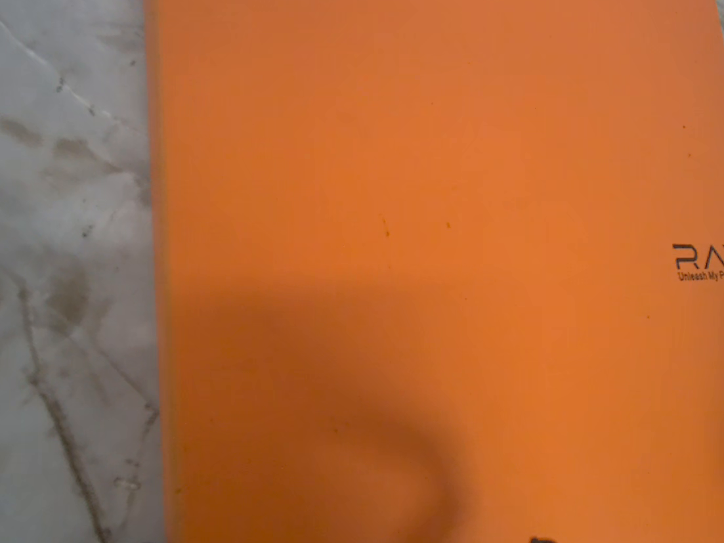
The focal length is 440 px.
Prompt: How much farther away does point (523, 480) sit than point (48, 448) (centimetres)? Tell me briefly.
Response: 2.5 centimeters.

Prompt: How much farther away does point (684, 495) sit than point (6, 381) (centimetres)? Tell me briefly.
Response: 4.2 centimeters.

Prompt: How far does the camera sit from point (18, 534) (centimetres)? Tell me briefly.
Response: Around 8.4 centimeters.

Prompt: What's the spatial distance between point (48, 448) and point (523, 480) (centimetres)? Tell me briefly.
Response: Close to 11.5 centimeters.

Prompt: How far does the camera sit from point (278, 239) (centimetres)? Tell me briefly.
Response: I'd estimate 10.9 centimeters.

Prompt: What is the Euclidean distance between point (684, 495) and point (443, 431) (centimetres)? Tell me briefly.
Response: My estimate is 8.5 centimeters.

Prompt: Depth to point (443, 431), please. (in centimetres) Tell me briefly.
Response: Point (443, 431) sits about 11.1 centimeters away.

